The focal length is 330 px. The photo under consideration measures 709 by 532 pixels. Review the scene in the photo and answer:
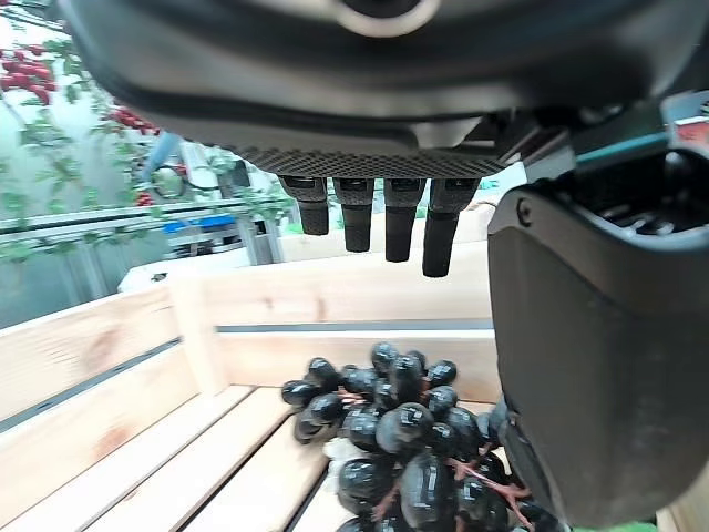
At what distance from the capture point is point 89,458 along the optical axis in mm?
283

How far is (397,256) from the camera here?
0.618 ft

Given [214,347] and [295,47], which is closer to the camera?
[295,47]

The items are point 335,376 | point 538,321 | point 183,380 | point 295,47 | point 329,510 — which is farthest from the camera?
point 183,380

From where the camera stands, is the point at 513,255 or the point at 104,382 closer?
the point at 513,255

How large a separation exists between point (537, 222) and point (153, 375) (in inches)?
15.40

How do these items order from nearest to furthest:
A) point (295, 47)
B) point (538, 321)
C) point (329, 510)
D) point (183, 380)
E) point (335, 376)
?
point (295, 47) < point (538, 321) < point (329, 510) < point (335, 376) < point (183, 380)

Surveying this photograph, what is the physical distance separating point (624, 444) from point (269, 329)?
1.079ft

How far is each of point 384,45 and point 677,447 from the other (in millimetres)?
83

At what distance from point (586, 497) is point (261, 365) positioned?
340 millimetres

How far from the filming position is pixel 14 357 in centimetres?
25.6

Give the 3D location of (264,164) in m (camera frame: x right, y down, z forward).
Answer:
(-0.024, -0.025, 0.076)

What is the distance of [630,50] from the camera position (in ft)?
0.14

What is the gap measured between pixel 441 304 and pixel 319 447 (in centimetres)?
14.9

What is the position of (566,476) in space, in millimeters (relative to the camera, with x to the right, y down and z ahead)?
(42, 43, 72)

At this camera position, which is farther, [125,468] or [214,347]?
[214,347]

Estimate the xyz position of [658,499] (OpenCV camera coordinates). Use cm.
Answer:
(5.8, 4.5, 6.6)

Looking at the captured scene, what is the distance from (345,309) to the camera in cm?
31.3

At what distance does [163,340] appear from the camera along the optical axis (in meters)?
0.35

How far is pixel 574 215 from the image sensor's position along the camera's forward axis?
5.4cm

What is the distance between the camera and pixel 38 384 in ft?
0.87

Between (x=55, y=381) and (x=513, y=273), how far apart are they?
36.7 centimetres

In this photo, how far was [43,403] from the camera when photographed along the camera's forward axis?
0.874 feet
